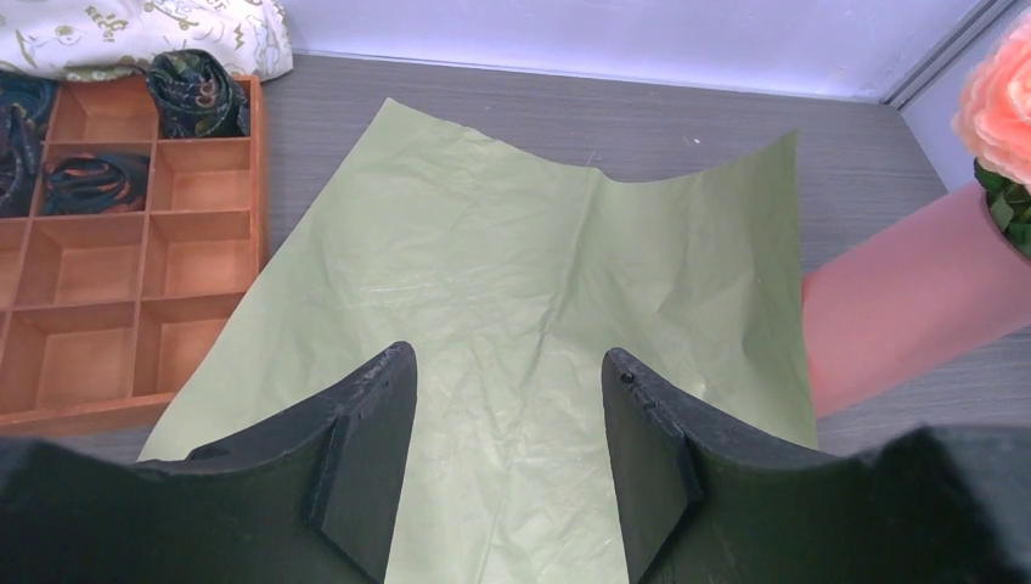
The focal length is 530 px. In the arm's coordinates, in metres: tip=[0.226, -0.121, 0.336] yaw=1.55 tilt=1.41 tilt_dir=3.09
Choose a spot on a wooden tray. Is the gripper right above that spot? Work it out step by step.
Wooden tray: pixel (105, 371)
Going straight down, the gripper lands at: (428, 517)
Offset right in the picture ≈ -0.270 m
Offset up in the picture ≈ 0.100 m
Picture right, in the arm's axes = (cos(yaw), sin(yaw)) = (cos(1.55), sin(1.55)) = (0.021, 1.000)
Picture up, in the arm's axes = (-sin(yaw), cos(yaw)) = (-1.000, 0.021)
Move = offset right × picture right + offset up × picture up = -0.270 × (0.021, 1.000) + 0.100 × (-1.000, 0.021) = (-0.106, -0.268) m
Goal = tip + move = (0.226, -0.121) + (-0.106, -0.268) = (0.120, -0.389) m
Distance to move = √((-0.106)² + (-0.268)²) = 0.288 m
Lined up (within 0.02 m)? 0.288 ≥ 0.02, so no
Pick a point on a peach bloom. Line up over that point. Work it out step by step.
Peach bloom: pixel (993, 118)
Going straight down, the gripper lands at: (428, 517)
Offset right in the picture ≈ 0.193 m
Offset up in the picture ≈ 0.108 m
Picture right, in the arm's axes = (cos(yaw), sin(yaw)) = (cos(1.55), sin(1.55)) = (0.021, 1.000)
Picture up, in the arm's axes = (-sin(yaw), cos(yaw)) = (-1.000, 0.021)
Move = offset right × picture right + offset up × picture up = 0.193 × (0.021, 1.000) + 0.108 × (-1.000, 0.021) = (-0.104, 0.195) m
Goal = tip + move = (0.226, -0.121) + (-0.104, 0.195) = (0.122, 0.074) m
Distance to move = √((-0.104)² + 0.195²) = 0.221 m
Lined up before the move (within 0.02 m)? 0.221 ≥ 0.02, so no
